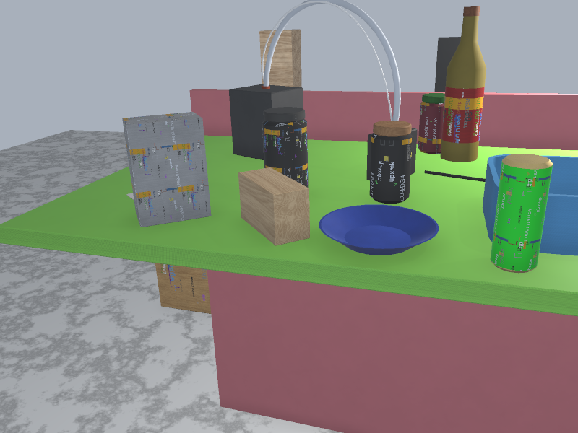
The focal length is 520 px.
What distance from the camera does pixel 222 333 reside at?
163.9cm

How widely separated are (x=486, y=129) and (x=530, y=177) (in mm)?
658

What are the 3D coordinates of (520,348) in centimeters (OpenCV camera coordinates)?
(59.9, 34.1, 134.5)

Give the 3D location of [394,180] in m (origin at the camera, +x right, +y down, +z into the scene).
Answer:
(0.169, -0.058, 0.838)

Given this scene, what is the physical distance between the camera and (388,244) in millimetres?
697

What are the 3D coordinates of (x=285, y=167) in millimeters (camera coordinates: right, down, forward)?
(-5, -80, 856)

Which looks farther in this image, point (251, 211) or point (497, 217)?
point (251, 211)

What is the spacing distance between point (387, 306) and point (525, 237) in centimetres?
85.5

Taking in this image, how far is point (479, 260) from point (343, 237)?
0.179 metres

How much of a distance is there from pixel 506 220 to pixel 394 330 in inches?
35.33

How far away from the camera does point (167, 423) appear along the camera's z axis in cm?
168.6

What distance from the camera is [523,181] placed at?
1.891 ft

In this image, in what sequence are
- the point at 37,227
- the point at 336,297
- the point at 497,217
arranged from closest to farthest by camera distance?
the point at 497,217 < the point at 37,227 < the point at 336,297

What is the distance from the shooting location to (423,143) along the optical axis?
3.780 feet

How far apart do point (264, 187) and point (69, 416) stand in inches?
55.87

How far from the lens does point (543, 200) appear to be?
1.923 ft

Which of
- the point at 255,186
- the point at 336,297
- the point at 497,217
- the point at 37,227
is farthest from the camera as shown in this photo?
the point at 336,297

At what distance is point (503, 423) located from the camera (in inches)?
56.68

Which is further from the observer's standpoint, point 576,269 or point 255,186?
point 255,186

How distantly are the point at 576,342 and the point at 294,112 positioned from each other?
3.178ft

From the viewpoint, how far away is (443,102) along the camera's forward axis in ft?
3.641

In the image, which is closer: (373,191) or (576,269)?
(576,269)

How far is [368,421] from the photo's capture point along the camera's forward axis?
158.2 cm
